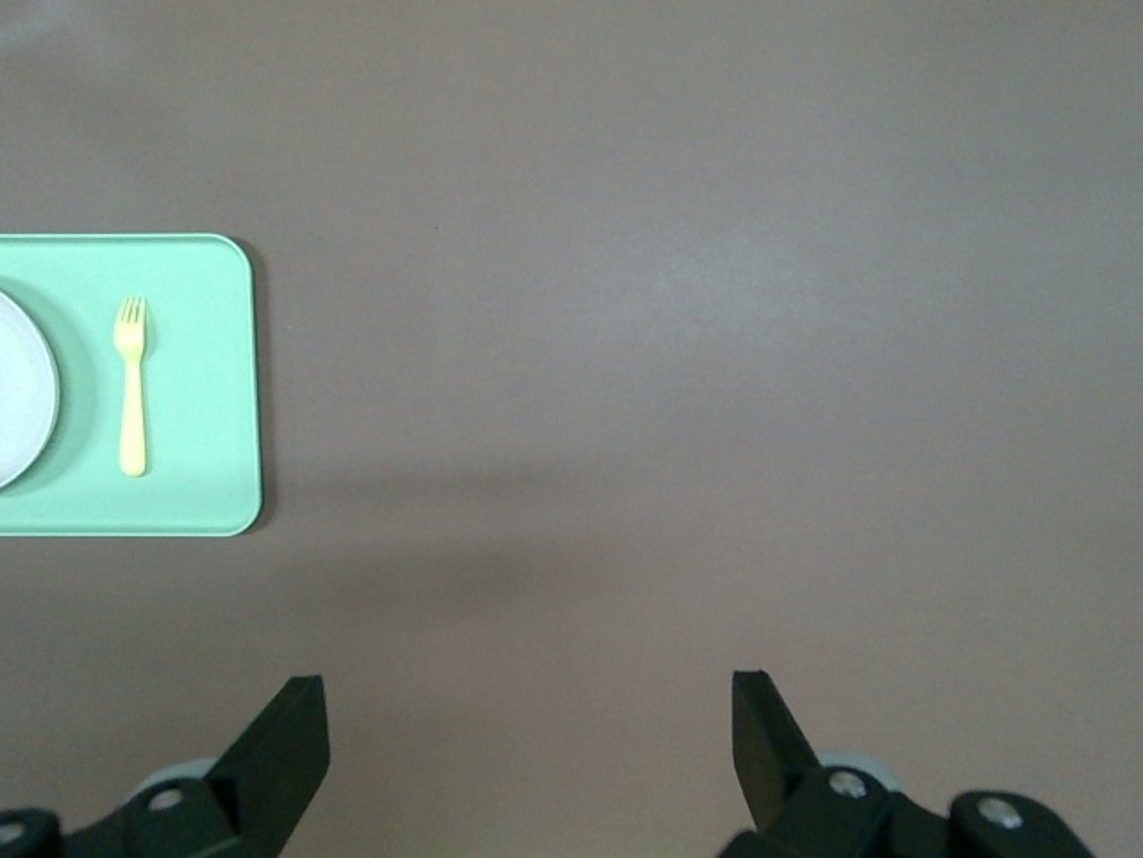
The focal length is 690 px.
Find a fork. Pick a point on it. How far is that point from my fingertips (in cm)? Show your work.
Where the fingertips would meet: at (530, 683), depth ≈ 16.4 cm
Fork: at (131, 385), depth ≈ 60.8 cm
Forward = object depth - fingertip depth = 60.8 - 16.4 = 44.4 cm
Right of the fingertips ≈ -38.4 cm
Down from the fingertips ≈ -10.1 cm
Total distance = √(forward² + right² + down²) = √(44.4² + (-38.4)² + (-10.1)²) = 59.6 cm
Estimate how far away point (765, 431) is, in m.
0.606
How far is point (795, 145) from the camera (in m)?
0.582
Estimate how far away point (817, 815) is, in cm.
9.7
